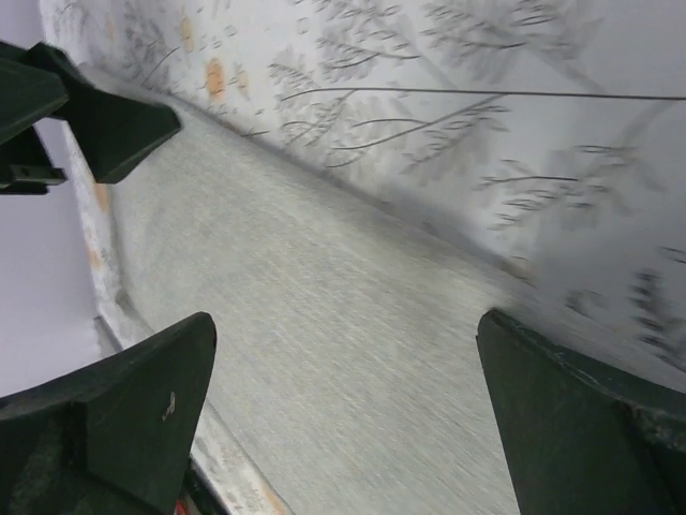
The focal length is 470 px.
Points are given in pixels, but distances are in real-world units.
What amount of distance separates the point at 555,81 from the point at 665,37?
0.96 inches

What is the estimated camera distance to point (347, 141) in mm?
182

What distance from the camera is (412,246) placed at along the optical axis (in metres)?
0.169

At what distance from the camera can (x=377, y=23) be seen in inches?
6.15

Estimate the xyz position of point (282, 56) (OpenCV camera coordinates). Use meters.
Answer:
(-0.026, -0.086, 0.200)

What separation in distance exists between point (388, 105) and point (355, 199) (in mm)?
40

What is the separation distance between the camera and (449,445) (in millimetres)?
180

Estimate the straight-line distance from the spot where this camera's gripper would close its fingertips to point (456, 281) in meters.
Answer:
0.040

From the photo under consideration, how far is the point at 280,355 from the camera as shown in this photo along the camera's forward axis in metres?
0.269

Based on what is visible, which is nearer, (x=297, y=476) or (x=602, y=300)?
(x=602, y=300)

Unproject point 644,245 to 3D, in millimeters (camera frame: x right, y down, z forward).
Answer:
(73, -3, 110)

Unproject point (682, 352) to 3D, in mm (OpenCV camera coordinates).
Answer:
(82, 23, 109)

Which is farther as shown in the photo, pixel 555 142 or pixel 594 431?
pixel 555 142

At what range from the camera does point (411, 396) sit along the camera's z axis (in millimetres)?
190

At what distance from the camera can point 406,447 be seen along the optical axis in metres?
0.201

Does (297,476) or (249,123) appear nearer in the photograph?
(249,123)

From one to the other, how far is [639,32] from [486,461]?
14.1 cm

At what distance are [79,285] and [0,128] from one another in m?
0.568

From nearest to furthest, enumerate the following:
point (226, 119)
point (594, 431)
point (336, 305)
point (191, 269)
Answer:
1. point (594, 431)
2. point (336, 305)
3. point (226, 119)
4. point (191, 269)

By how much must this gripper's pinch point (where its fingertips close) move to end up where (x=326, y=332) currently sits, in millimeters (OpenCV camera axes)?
(-9, 16, 78)

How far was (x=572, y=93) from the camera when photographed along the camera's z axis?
11.5 cm

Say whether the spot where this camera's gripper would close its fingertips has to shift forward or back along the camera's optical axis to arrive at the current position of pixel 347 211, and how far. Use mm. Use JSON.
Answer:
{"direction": "forward", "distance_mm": 44}

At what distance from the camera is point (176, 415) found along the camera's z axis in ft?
0.376

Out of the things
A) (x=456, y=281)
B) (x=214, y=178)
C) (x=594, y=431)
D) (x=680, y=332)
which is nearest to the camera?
(x=594, y=431)

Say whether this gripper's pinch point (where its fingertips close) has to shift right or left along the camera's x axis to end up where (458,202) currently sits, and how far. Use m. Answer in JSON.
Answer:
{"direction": "right", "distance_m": 0.036}

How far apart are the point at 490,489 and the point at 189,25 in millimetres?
270

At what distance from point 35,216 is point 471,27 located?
2.211 feet
